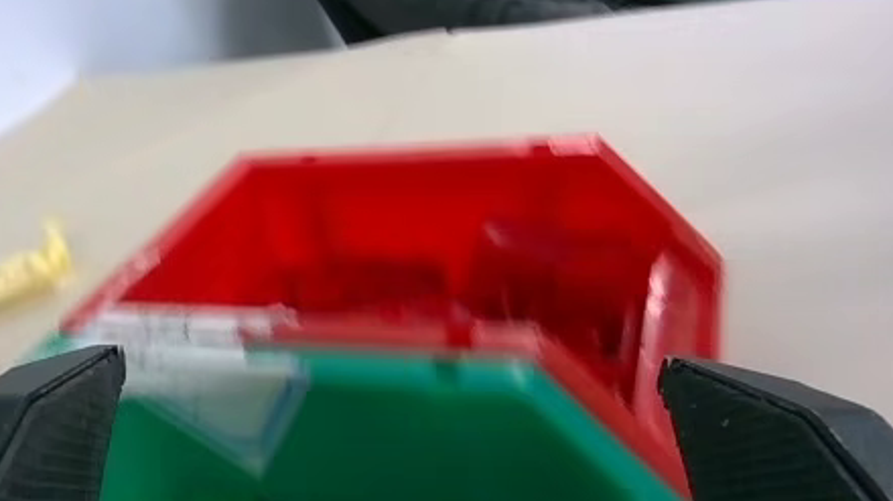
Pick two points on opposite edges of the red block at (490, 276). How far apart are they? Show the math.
Physical size ≈ 18.8 cm
Edge pixels: (199, 198), (717, 337)
Size in pixels = √((717 - 199)² + (337 - 198)²) = 536 px
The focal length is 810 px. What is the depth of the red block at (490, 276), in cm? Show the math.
Depth = focal length · physical size / size in pixels = 810 · 18.8 / 536 = 28.4 cm
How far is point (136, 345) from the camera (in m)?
0.219
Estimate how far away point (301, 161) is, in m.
0.315
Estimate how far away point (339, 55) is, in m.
0.781
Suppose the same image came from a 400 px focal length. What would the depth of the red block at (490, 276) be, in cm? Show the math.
Depth = focal length · physical size / size in pixels = 400 · 18.8 / 536 = 14.0 cm
